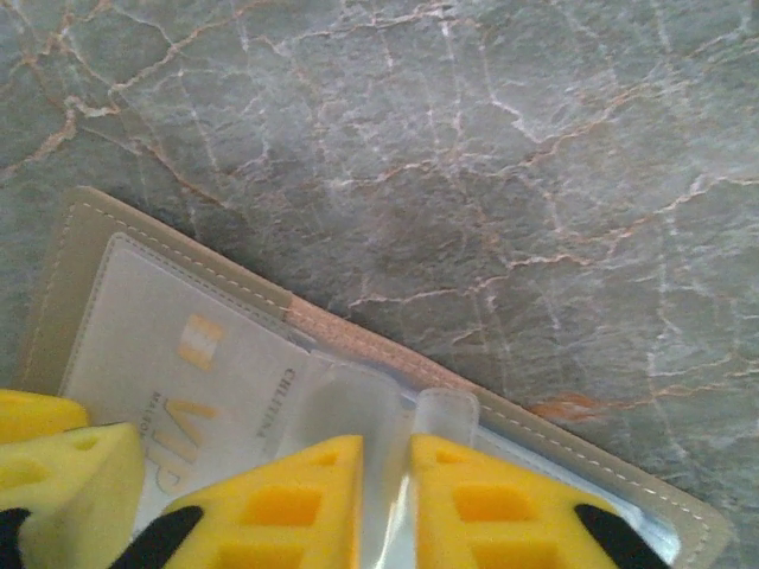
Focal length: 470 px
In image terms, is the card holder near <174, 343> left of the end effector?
Yes
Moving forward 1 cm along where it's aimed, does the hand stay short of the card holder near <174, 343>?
Yes
